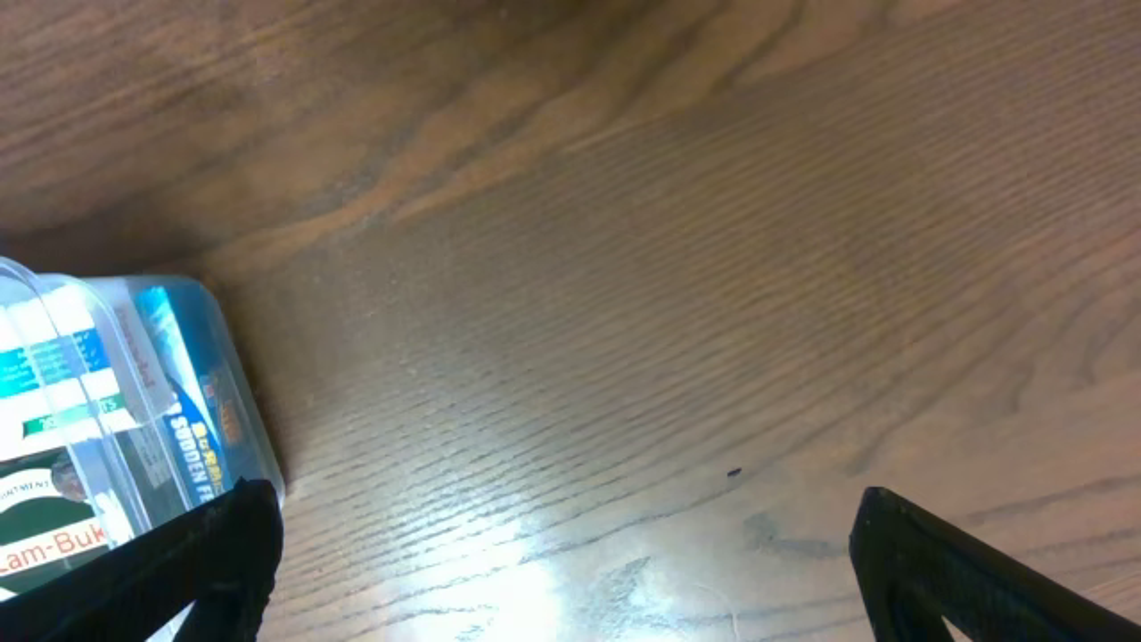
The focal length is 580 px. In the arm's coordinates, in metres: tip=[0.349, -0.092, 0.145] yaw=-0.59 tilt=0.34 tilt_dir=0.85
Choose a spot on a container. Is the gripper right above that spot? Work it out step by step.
Container: pixel (132, 430)
Where the gripper would land: (549, 365)
Offset right in the picture ≈ -0.143 m
Offset up in the picture ≈ -0.014 m
Picture right, in the arm's axes = (cos(yaw), sin(yaw)) = (cos(-0.59), sin(-0.59)) = (0.831, -0.556)
Picture up, in the arm's axes = (-sin(yaw), cos(yaw)) = (0.556, 0.831)
Move = offset right × picture right + offset up × picture up = -0.143 × (0.831, -0.556) + (-0.014) × (0.556, 0.831) = (-0.127, 0.068) m
New position = tip + move = (0.349, -0.092) + (-0.127, 0.068) = (0.222, -0.024) m
Length of the move = √((-0.127)² + 0.068²) = 0.144 m
Lined up (within 0.02 m)? 0.144 ≥ 0.02, so no
